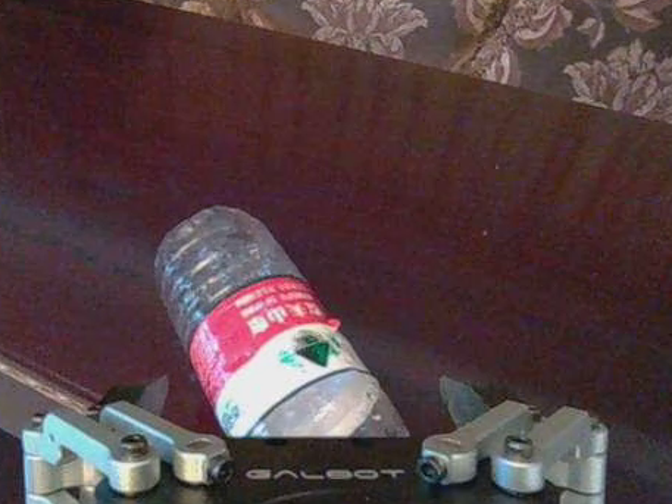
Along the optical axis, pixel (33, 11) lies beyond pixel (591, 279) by 23 cm.
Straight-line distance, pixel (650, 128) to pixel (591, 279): 22 cm.
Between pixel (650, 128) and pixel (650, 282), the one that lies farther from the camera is pixel (650, 128).
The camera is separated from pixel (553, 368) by 31 cm.
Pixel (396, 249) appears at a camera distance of 37 cm.
